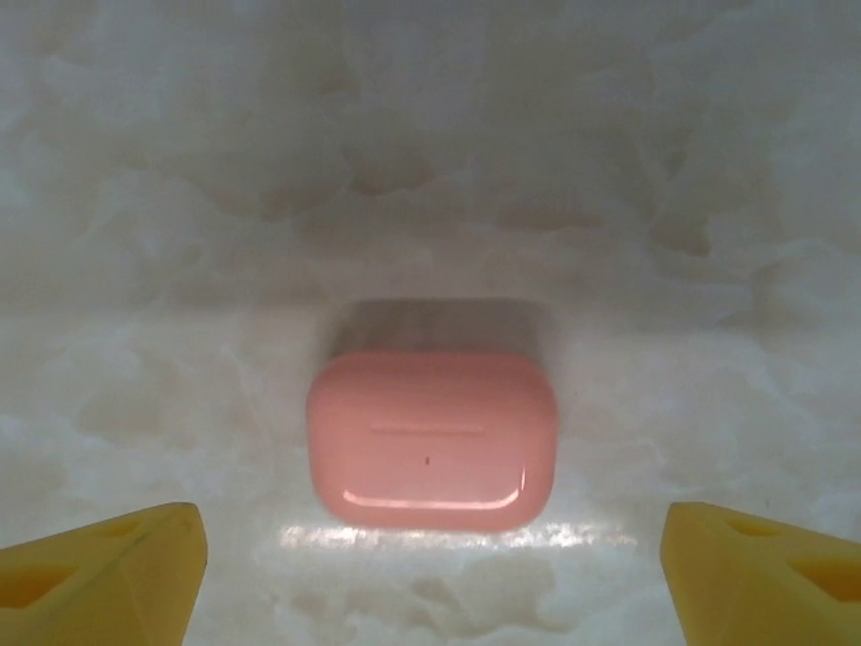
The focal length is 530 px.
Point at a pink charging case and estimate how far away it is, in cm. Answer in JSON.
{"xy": [428, 440], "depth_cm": 12.0}
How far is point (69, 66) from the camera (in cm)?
12.8
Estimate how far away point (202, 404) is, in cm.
14.4
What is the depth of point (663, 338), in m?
0.13
